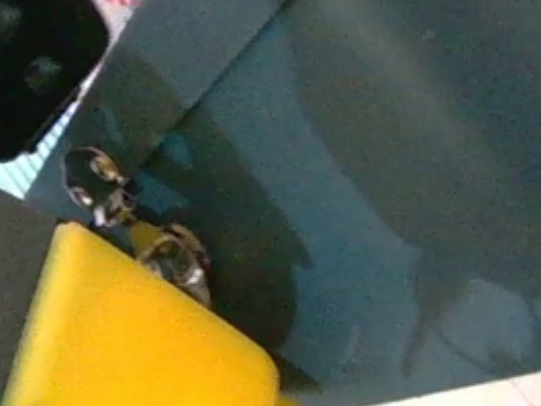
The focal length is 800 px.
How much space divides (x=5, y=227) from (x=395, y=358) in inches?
2.36

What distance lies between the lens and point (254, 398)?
4.92 inches

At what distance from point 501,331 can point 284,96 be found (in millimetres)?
41

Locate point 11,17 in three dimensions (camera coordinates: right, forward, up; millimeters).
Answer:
(-54, 172, 39)

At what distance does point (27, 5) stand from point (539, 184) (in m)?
0.12

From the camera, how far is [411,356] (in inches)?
4.58

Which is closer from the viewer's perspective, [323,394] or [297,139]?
[297,139]

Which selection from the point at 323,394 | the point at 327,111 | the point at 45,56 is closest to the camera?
the point at 327,111

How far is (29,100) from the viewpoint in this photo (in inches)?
7.28

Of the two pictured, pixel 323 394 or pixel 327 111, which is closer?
pixel 327 111

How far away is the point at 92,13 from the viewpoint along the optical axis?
0.619 feet

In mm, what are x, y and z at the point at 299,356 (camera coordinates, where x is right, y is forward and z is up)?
(5, 138, -26)

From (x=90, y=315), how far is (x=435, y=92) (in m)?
0.06

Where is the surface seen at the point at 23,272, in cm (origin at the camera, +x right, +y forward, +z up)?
(-3.4, 11.6, -1.0)

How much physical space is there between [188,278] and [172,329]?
0.02 meters

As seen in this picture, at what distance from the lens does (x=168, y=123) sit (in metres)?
0.13

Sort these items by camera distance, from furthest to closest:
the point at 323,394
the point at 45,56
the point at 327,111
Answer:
1. the point at 45,56
2. the point at 323,394
3. the point at 327,111

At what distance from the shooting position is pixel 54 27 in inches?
7.14

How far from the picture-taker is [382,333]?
117mm

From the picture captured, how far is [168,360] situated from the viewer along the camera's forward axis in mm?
119

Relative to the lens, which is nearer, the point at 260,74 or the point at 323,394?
the point at 260,74

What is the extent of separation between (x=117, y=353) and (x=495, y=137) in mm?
61

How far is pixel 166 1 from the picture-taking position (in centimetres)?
11.3
